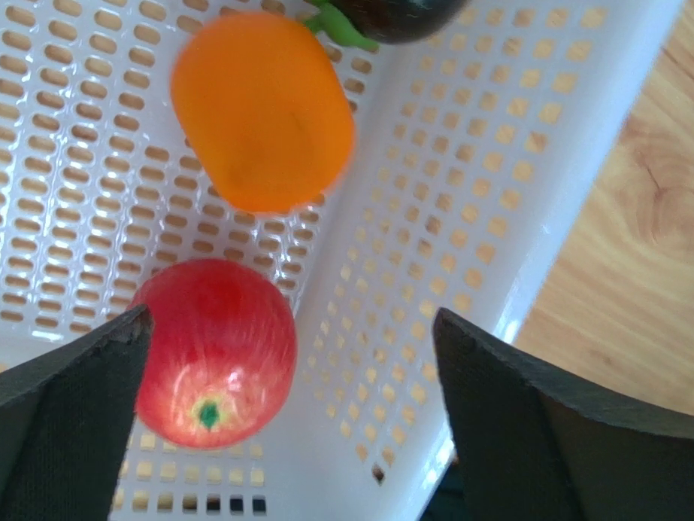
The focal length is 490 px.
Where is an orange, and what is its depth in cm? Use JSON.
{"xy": [262, 111], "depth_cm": 17.1}
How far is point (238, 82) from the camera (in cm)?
17.1
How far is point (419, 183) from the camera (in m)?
0.207
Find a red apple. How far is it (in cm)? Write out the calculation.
Pixel: (222, 356)
Edges: (213, 259), (218, 447)
Span in pixels = √((218 - 213)² + (447 - 259)²) = 188 px
True span ≈ 8.0 cm
Distance from the camera = focal length · true span / span in pixels = 490 · 8.0 / 188 = 20.9 cm
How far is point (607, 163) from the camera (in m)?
0.284
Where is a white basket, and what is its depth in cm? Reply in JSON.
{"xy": [8, 187], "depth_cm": 21.3}
